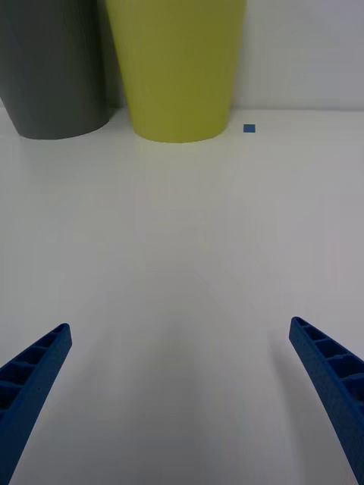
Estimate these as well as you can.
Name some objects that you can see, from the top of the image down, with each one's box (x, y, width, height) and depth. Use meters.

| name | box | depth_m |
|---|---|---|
| yellow-green cup | [106, 0, 140, 142] | 0.364 |
| dark gray cup | [0, 0, 108, 139] | 0.414 |

